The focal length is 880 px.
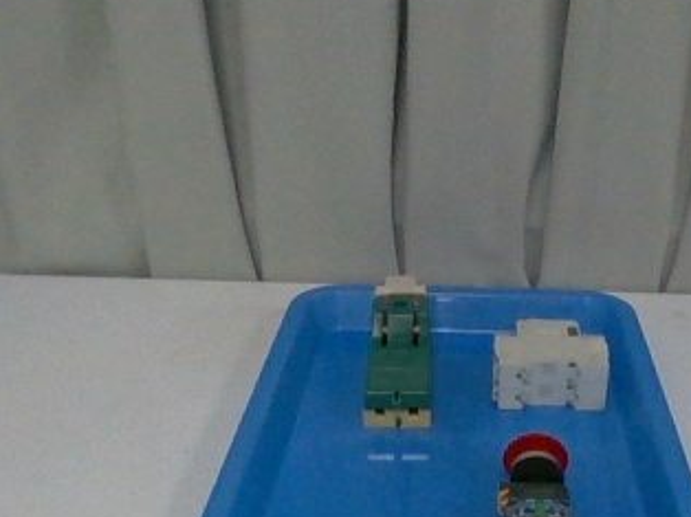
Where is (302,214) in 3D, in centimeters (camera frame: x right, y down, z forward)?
(-3.2, -3.4, 72.4)

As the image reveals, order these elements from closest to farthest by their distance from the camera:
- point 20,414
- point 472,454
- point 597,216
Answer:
point 472,454 → point 20,414 → point 597,216

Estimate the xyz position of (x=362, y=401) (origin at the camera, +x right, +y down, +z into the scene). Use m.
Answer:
(0.012, 0.098, 0.597)

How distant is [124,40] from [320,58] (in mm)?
140

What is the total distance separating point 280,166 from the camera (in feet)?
2.312

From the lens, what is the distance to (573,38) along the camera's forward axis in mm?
626

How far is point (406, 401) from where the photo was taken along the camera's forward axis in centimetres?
55.5

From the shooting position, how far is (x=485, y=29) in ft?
2.071

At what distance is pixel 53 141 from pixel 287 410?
0.303m

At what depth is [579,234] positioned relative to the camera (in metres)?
0.699

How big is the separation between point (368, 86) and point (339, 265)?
15.5 cm

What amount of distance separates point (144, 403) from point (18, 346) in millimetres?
141

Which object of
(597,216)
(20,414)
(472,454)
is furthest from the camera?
(597,216)

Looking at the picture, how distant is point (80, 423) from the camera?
1.941 feet

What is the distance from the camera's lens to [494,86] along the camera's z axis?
64.9 centimetres

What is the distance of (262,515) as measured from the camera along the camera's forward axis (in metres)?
0.491

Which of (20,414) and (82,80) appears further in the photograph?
(82,80)

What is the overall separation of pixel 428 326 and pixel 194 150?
233 millimetres

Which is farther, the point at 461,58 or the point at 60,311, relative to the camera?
the point at 60,311

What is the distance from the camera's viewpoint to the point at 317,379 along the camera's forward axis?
0.627 metres

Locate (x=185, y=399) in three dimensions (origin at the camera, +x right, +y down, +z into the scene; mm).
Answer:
(-108, 98, 613)

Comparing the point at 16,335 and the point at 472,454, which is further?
the point at 16,335

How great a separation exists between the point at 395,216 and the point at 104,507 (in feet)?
1.082
